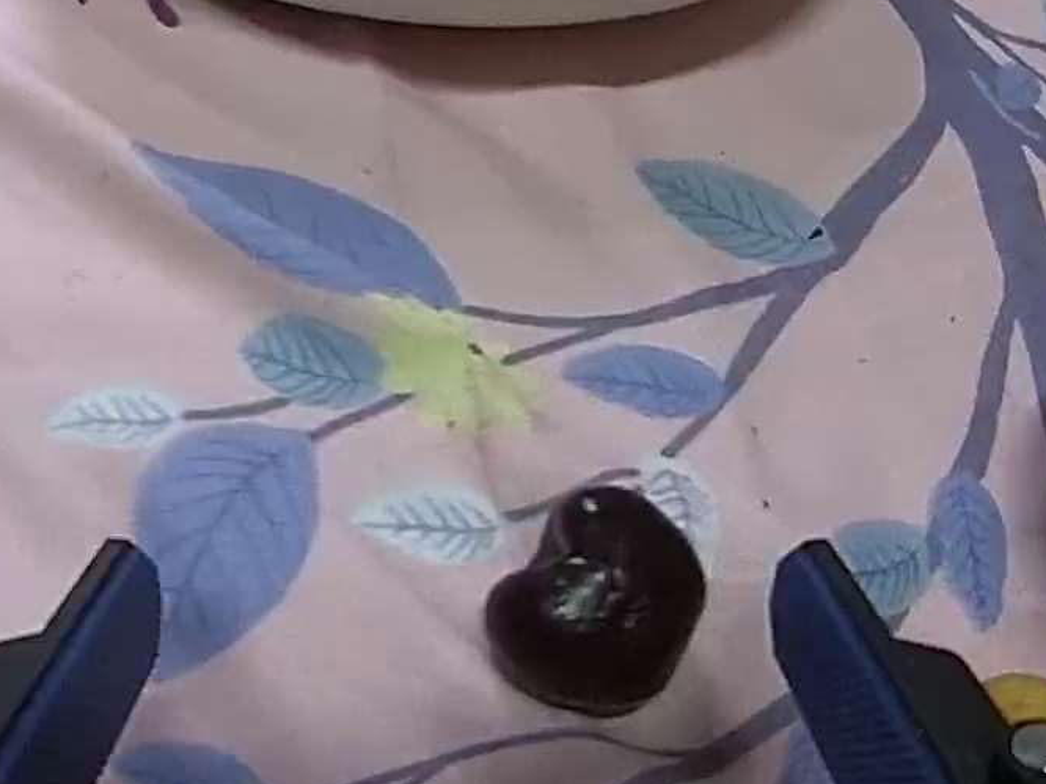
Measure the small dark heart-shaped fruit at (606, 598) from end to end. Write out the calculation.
Actual span ≈ 3.3 cm
Edges: (533, 698), (667, 517)
Apparent span = √((667 - 533)² + (698 - 517)²) = 225 px
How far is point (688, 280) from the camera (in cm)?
19.0
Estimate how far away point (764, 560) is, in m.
0.152
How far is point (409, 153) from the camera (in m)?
0.204
